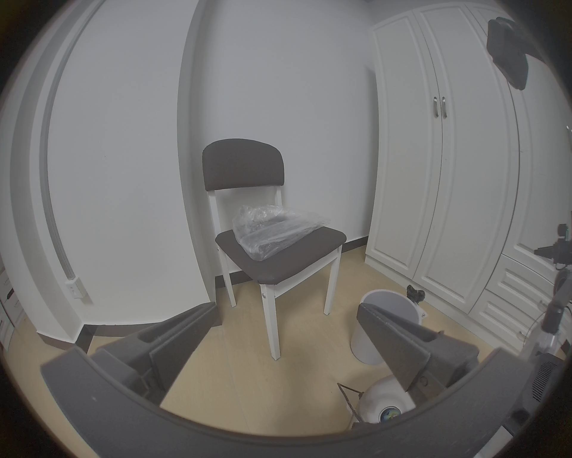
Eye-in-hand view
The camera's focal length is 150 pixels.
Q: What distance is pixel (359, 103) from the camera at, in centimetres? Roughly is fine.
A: 88 cm.
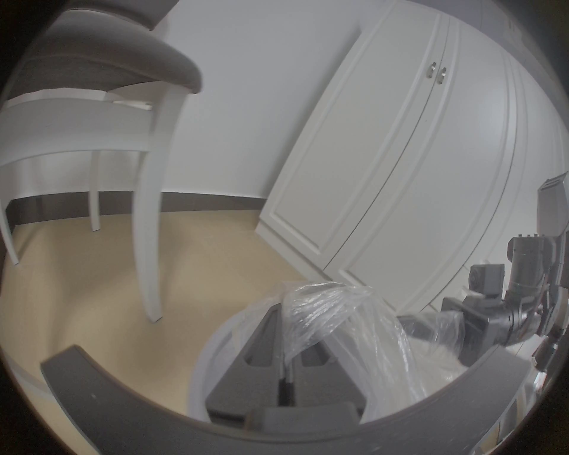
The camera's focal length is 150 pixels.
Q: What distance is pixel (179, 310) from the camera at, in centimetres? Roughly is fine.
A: 30 cm.
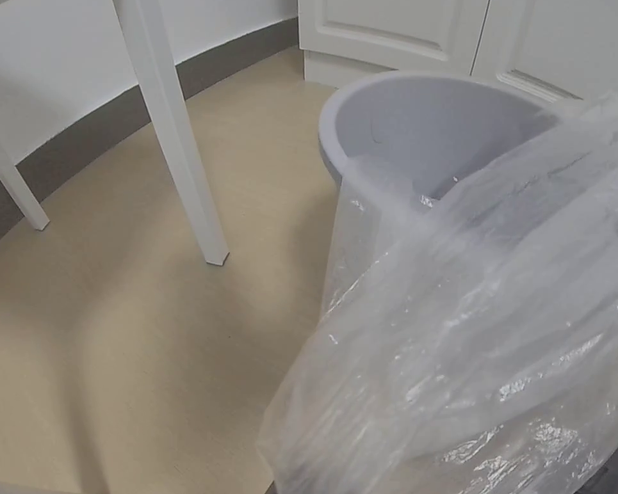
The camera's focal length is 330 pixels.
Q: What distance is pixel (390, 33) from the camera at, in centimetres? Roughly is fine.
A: 63 cm.
